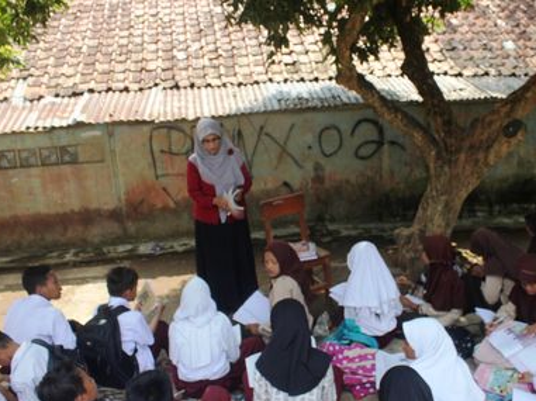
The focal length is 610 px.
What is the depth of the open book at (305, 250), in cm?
564.5
